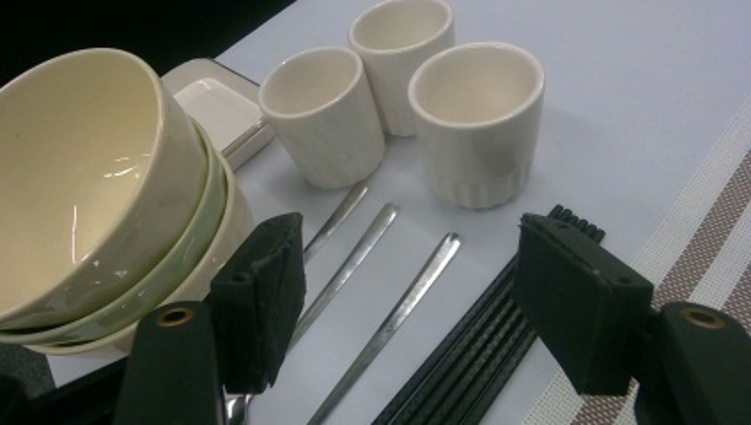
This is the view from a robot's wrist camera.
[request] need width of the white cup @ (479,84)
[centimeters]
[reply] 5.6 centimeters
